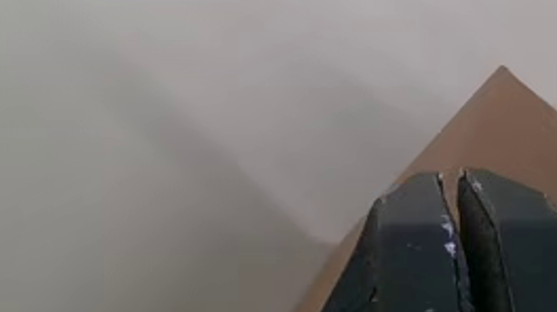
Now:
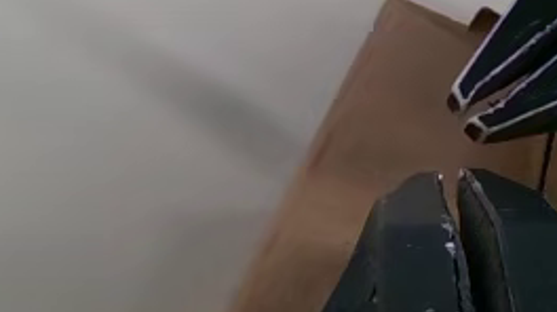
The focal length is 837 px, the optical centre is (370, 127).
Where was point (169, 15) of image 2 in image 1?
[228, 33]
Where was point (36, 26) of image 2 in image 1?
[106, 5]
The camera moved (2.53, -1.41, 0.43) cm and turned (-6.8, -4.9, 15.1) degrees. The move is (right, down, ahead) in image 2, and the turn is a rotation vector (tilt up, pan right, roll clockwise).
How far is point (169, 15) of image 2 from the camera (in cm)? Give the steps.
Same point in image 1: (228, 33)
Lens distortion: small
Corrected for the turn = (228, 33) rotated by (6.8, 4.9, -15.1) degrees = (265, -35)
Parallax in x = 265 - 169 = 96 px
Pixels from centre = 265 - 370 = -105 px
Depth = (focal length · move right - pixels from centre · move ahead) / parallax = (837 · 2.53 - (-105) · 0.43) / 96 = (2117.61 - (-45.15)) / 96 = 2162.76 / 96 = 22.5 cm
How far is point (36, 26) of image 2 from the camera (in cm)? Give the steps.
Same point in image 1: (106, 5)
Lens distortion: small
Corrected for the turn = (106, 5) rotated by (6.8, 4.9, -15.1) degrees = (143, -29)
Parallax in x = 143 - 36 = 107 px
Pixels from centre = 143 - 370 = -227 px
Depth = (focal length · move right - pixels from centre · move ahead) / parallax = (837 · 2.53 - (-227) · 0.43) / 107 = (2117.61 - (-97.61)) / 107 = 2215.22 / 107 = 20.7 cm
